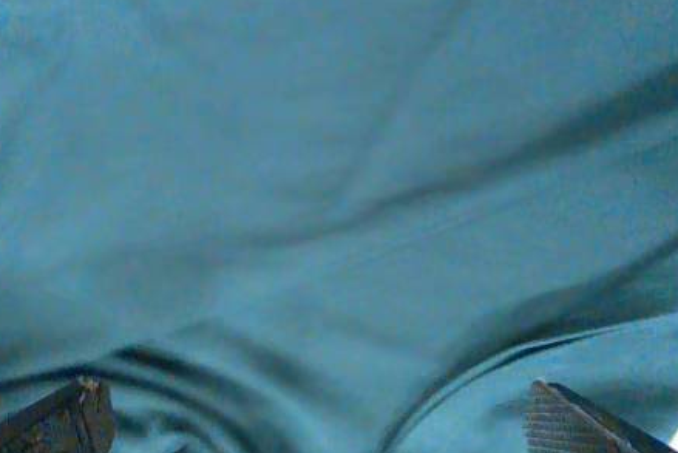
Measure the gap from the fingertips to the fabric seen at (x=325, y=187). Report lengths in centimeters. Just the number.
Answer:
17.5
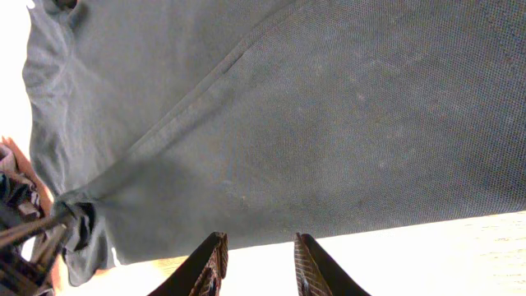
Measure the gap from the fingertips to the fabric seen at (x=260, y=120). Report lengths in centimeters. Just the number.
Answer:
11.5
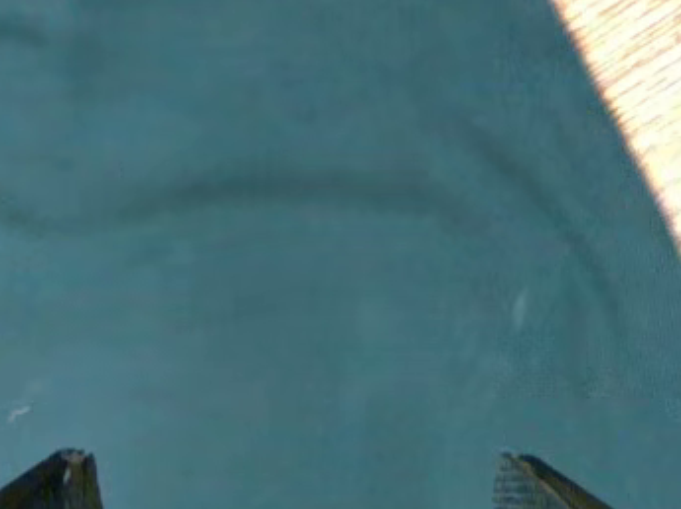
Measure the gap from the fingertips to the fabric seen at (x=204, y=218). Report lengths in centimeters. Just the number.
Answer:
17.2
